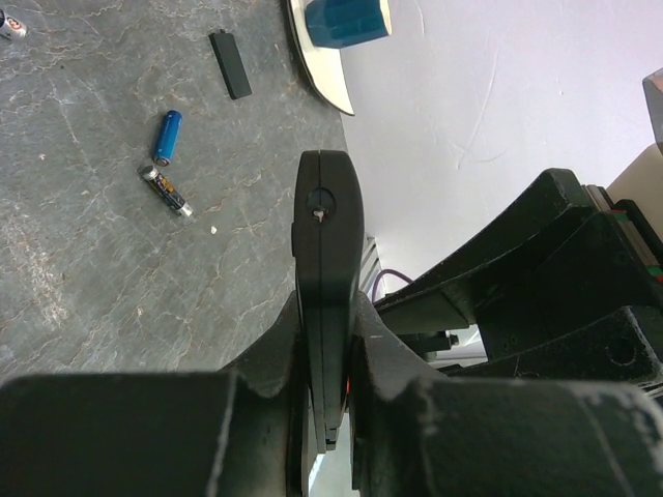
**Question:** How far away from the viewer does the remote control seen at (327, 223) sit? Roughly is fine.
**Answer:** 8 cm.

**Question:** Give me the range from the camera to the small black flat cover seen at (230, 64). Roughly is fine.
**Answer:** 37 cm.

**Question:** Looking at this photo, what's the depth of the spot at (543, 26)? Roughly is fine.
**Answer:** 64 cm.

